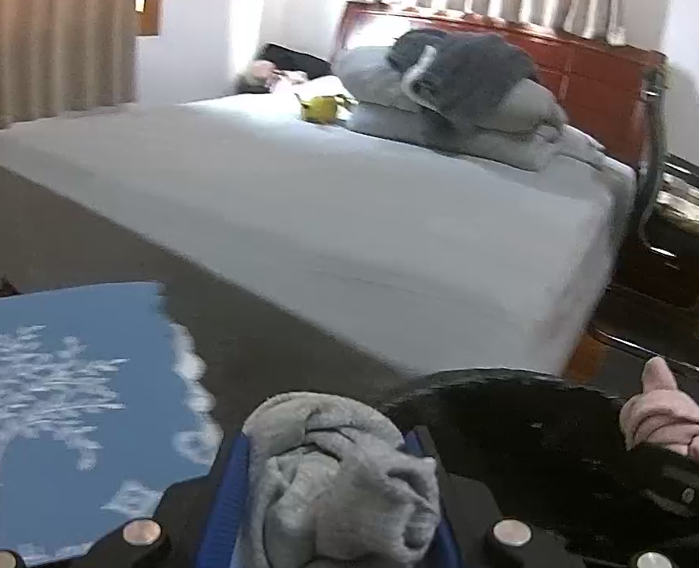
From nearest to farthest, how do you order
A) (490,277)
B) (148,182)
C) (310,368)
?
(310,368)
(490,277)
(148,182)

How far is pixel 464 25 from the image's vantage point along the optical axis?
2.278 m

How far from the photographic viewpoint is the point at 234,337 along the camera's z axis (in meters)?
0.657

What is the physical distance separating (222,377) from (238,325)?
0.354 ft

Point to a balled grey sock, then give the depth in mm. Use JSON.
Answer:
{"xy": [337, 510], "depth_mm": 88}

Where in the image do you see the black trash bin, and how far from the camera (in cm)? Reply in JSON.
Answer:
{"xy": [516, 407], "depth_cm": 35.3}

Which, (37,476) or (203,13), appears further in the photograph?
(203,13)

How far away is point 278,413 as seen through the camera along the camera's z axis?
114 mm

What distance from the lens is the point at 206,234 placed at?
2.375 feet

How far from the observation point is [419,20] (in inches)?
95.07

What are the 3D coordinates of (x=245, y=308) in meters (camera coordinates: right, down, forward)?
(-0.135, 0.031, 0.627)

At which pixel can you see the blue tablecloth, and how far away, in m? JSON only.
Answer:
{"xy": [21, 375], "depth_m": 0.312}

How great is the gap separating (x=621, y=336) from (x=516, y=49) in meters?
1.022

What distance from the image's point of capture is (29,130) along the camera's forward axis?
130.6 centimetres

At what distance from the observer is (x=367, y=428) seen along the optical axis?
0.374 feet

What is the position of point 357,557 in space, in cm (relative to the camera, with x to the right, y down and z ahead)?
(0.2, 5.3, 8.5)

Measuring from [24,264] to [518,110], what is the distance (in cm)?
149.8

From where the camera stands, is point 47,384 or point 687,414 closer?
point 687,414

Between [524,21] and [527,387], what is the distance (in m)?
2.348

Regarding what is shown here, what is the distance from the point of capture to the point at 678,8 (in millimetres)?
1695
